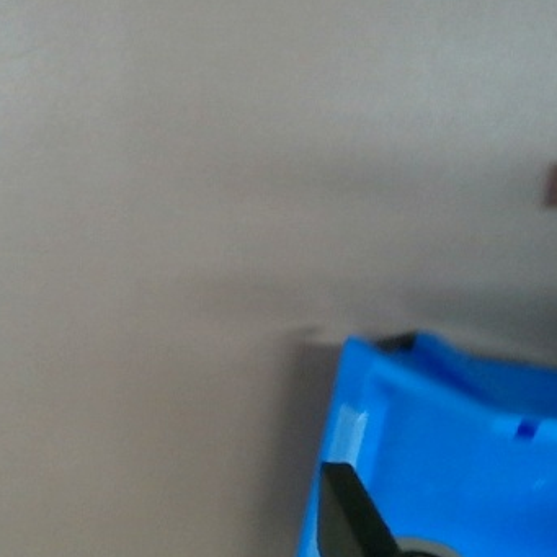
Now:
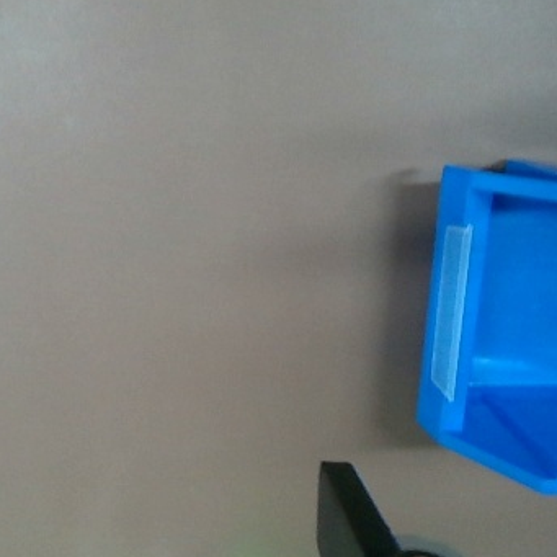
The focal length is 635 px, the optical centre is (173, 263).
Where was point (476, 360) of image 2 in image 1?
hidden
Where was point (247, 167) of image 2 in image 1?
[134, 299]
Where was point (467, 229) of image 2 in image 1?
[362, 417]
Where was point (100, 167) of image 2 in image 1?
out of view
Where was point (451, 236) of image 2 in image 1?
[344, 420]
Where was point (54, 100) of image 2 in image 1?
out of view
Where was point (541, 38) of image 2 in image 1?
[466, 212]
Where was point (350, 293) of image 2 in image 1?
[232, 450]
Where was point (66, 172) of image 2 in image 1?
out of view
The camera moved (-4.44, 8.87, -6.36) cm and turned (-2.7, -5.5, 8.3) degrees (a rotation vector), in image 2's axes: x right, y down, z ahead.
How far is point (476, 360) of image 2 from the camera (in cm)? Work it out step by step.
In image 1: hidden, so can't triangulate
Depth ~ 59.4 cm
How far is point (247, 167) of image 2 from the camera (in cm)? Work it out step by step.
In image 1: (134, 299)
Lens distortion: small
Without the rotation = (134, 299) rotated by (2.7, 5.5, -8.3) degrees = (198, 270)
Parallax in y = 270 - 167 = 103 px
Pixels from centre = 270 - 263 = 7 px
Depth = (focal length * move down - pixels from centre * move ahead) / parallax = (635 * 8.87 - 7 * (-6.36)) / 103 = (5632.45 - (-44.52)) / 103 = 5676.97 / 103 = 55.1 cm
